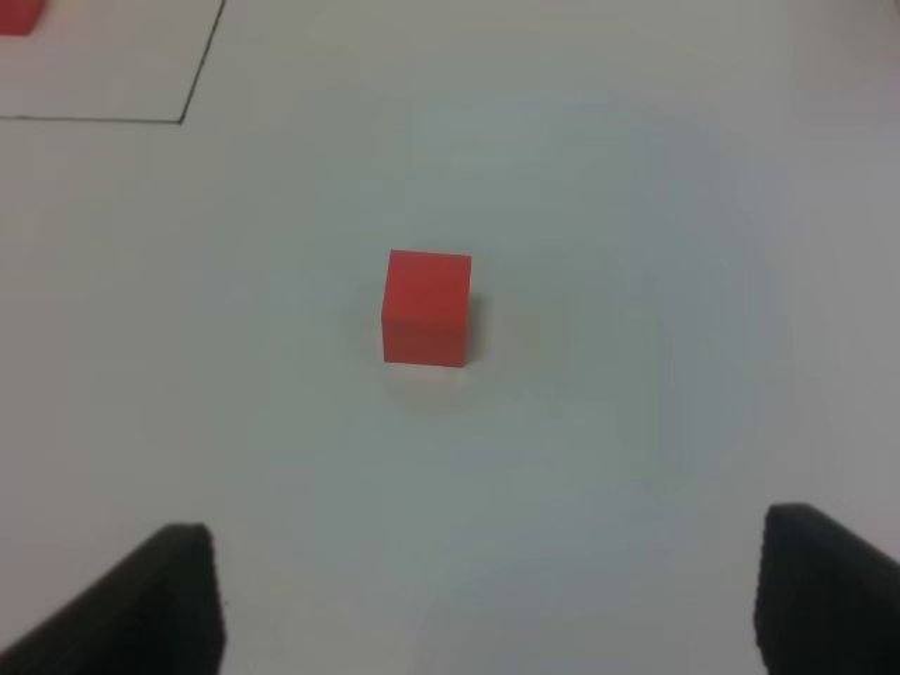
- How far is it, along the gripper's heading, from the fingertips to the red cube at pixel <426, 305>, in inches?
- 10.7 in
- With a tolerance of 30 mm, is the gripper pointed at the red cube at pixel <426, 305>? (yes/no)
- No
